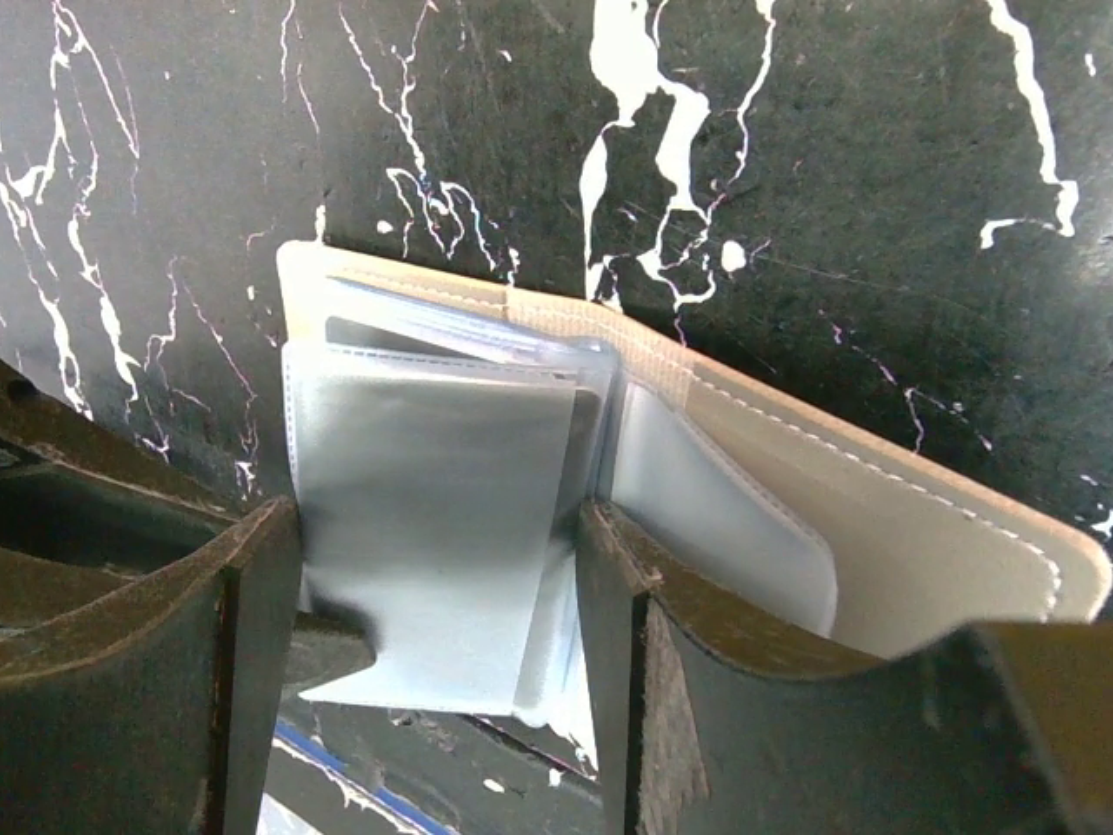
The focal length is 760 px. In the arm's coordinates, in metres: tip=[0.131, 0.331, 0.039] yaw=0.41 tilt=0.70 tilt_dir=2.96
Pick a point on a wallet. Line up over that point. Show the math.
Wallet: pixel (494, 404)
Where the gripper would land: (438, 514)
Gap right in the image ~ 0.011 m
Gap up in the image ~ 0.027 m
Image right, in the arm's axes = (cos(yaw), sin(yaw)) = (cos(0.41), sin(0.41)) = (0.917, 0.399)
Image up, in the arm's axes = (-sin(yaw), cos(yaw)) = (-0.399, 0.917)
Move = gap right * image right + gap up * image up = 0.011 * (0.917, 0.399) + 0.027 * (-0.399, 0.917) = (-0.001, 0.029) m
New position = tip + move = (0.131, 0.331) + (-0.001, 0.029) = (0.130, 0.360) m
Length of the move = sqrt((-0.001)**2 + 0.029**2) = 0.029 m
Lined up before moving (within 0.02 m)? 0.029 >= 0.02, so no
